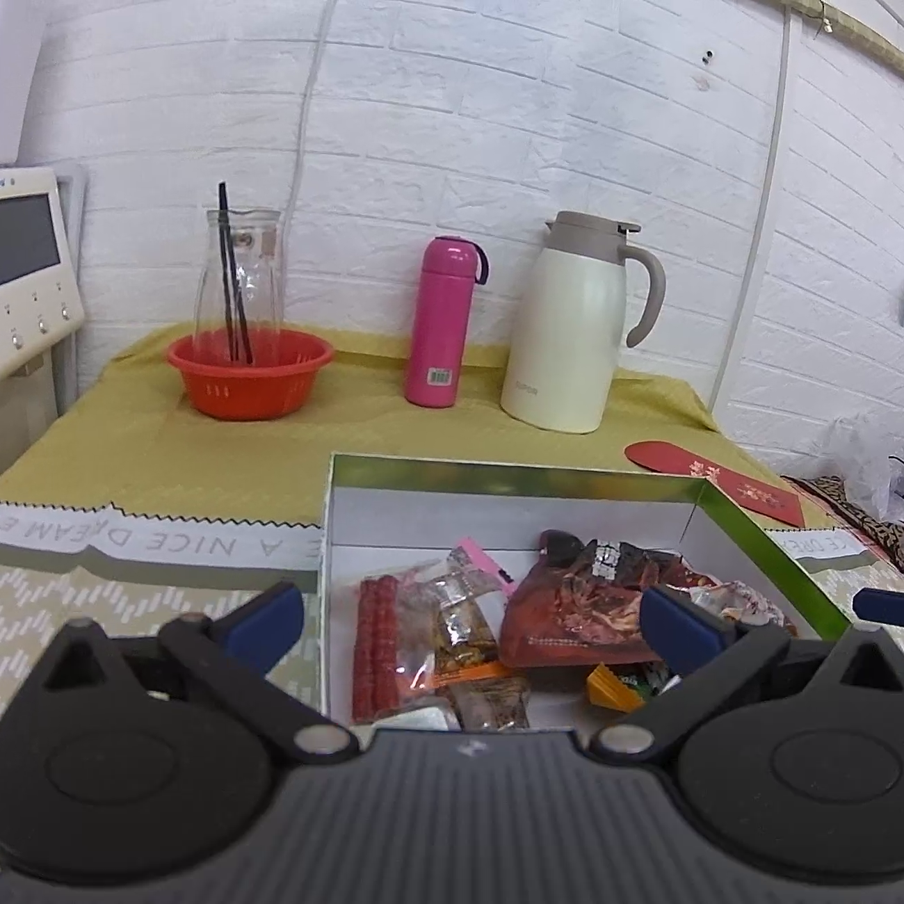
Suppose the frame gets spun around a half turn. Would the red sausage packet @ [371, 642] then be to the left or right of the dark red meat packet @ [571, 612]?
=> right
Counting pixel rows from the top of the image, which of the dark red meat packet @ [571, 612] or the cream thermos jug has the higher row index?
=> the dark red meat packet
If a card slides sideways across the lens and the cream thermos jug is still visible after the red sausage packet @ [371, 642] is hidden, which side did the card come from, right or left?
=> left
